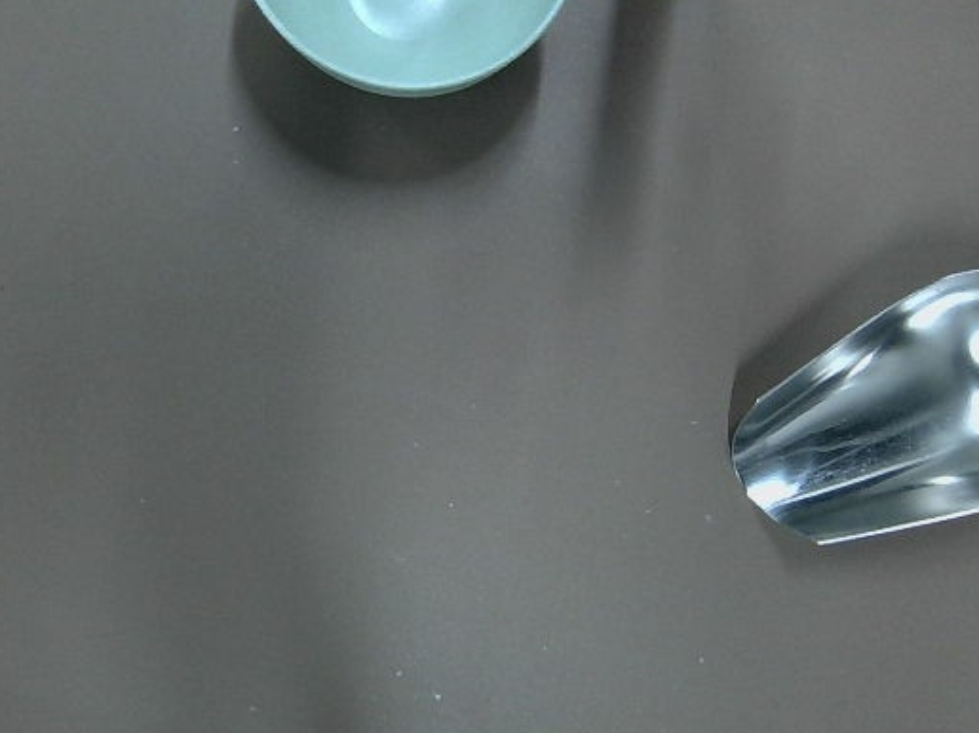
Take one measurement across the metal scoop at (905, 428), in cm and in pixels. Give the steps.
Real size ≈ 9.3 cm
Opposite edges: (879, 314), (927, 525)
Size in the image = √((927 − 879)² + (525 − 314)²) = 216 px
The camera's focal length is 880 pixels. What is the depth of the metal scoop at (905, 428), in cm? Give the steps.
Depth = focal length × real size ÷ size in the image = 880 × 9.3 ÷ 216 = 37.9 cm
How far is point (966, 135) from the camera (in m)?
0.403
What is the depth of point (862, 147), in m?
0.400
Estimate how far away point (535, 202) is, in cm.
39.0
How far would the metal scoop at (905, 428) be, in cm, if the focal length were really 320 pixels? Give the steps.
Depth = focal length × real size ÷ size in the image = 320 × 9.3 ÷ 216 = 13.8 cm
